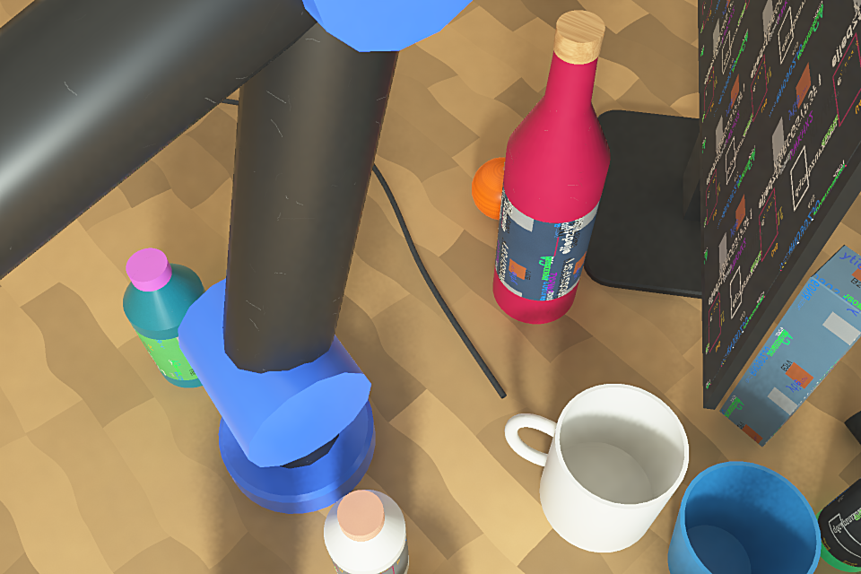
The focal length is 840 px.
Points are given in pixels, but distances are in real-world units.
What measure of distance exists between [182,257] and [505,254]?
313mm

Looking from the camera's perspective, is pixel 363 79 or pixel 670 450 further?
pixel 670 450

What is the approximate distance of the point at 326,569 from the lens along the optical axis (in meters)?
0.635

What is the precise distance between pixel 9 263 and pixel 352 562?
0.313m

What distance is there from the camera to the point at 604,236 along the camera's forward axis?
2.589 feet

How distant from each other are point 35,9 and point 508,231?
41.6 centimetres

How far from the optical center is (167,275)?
2.027ft

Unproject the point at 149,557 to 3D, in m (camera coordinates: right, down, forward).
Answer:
(-0.216, 0.207, 0.641)

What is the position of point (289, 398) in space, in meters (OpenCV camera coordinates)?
(-0.086, 0.068, 0.511)

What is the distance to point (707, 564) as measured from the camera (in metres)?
0.631

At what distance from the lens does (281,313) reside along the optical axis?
1.575 feet

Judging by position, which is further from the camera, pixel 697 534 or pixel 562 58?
pixel 697 534

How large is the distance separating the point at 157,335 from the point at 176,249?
0.574ft

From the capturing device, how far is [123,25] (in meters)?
0.301

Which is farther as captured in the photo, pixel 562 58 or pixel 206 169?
pixel 206 169

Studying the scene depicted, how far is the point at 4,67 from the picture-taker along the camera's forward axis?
30.2 cm

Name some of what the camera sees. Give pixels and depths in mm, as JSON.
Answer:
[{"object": "monitor", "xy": [749, 172], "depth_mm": 547}]

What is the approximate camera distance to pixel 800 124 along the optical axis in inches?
17.97
